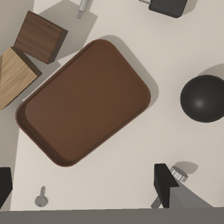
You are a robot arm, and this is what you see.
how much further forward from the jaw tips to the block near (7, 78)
The approach-axis offset between the TCP and the block near (7, 78) is 22.2 cm.

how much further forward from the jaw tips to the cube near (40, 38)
The approach-axis offset between the TCP and the cube near (40, 38) is 20.3 cm.

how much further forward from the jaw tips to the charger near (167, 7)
The approach-axis offset between the TCP and the charger near (167, 7) is 22.3 cm.

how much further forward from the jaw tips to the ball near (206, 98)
The approach-axis offset between the TCP and the ball near (206, 98) is 18.8 cm.

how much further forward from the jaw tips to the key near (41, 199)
The approach-axis offset between the TCP and the key near (41, 199) is 26.0 cm.

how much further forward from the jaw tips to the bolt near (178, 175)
The approach-axis offset between the TCP and the bolt near (178, 175) is 23.0 cm.

